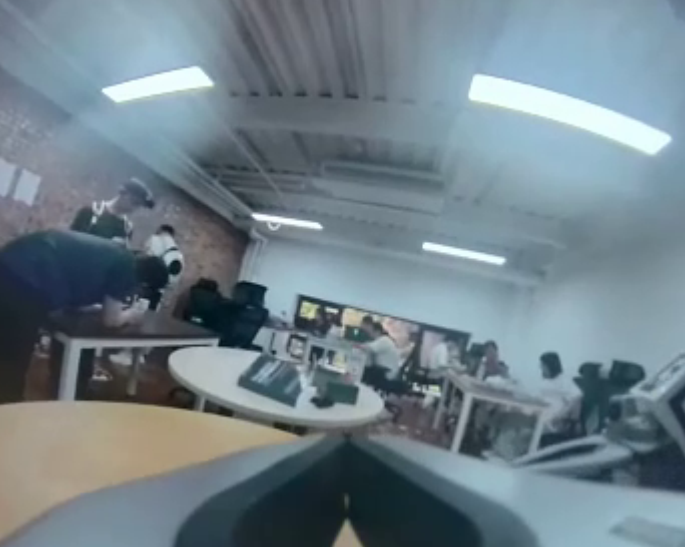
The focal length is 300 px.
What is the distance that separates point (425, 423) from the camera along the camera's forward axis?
3309 mm

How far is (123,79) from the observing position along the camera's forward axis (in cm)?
234.7

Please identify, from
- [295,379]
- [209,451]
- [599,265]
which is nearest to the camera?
[209,451]

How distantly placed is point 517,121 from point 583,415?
8.641 feet

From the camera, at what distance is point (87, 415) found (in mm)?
467

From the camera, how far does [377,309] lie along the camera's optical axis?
4.839 meters

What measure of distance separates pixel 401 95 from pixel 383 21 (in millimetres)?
695

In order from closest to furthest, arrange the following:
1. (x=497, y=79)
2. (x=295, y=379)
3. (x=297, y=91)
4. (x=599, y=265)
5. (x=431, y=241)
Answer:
1. (x=295, y=379)
2. (x=497, y=79)
3. (x=297, y=91)
4. (x=599, y=265)
5. (x=431, y=241)

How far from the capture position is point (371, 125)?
239.9cm

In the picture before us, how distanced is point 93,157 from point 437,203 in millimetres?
3767

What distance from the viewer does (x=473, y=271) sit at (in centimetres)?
463.1

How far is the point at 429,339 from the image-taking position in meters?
4.700

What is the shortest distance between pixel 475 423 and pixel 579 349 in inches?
58.67

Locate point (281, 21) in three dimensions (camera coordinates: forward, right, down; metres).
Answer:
(1.748, -0.406, -1.759)

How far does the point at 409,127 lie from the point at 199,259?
3.696 meters

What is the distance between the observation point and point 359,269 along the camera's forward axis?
494.5 centimetres

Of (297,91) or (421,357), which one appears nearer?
(297,91)

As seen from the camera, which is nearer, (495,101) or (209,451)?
(209,451)

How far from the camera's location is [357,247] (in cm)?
488.7

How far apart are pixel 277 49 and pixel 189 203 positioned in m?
2.836

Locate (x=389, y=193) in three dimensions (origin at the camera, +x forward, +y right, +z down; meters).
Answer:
(3.348, 0.529, -0.906)

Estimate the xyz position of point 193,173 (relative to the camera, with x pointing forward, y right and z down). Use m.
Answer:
(4.014, -2.140, -1.472)

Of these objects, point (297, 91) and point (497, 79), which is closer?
point (497, 79)
